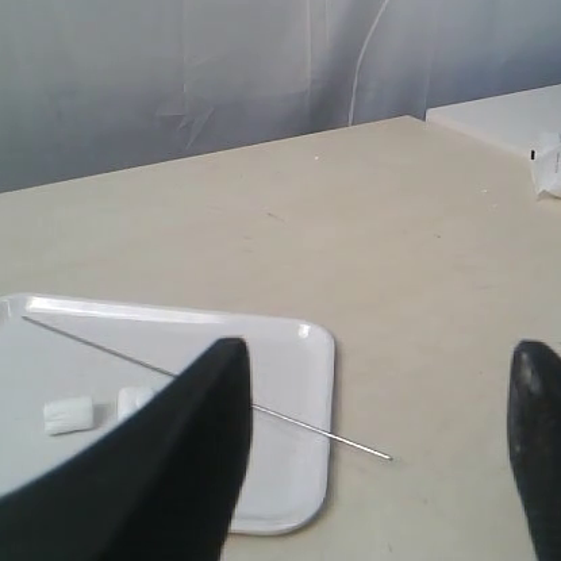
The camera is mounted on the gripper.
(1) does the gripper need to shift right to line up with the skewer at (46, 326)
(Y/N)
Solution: N.
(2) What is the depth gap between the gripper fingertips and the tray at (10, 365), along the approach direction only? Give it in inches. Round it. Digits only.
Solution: 11
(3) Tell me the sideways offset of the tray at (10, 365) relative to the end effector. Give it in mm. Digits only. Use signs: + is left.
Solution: 247
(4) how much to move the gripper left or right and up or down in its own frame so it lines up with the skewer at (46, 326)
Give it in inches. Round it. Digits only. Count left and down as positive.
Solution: (10, 7)
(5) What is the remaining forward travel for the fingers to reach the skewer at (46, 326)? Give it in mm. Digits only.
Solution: 330
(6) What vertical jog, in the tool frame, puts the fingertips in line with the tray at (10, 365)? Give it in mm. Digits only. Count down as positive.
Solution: 185
